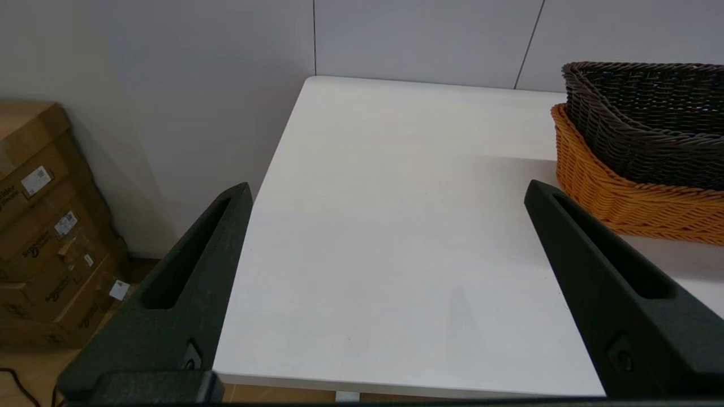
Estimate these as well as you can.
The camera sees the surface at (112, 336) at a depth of 0.066 meters.
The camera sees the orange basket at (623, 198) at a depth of 0.372 meters.
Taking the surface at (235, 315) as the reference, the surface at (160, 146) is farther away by 0.542 meters.
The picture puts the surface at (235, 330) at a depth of 0.306 meters.
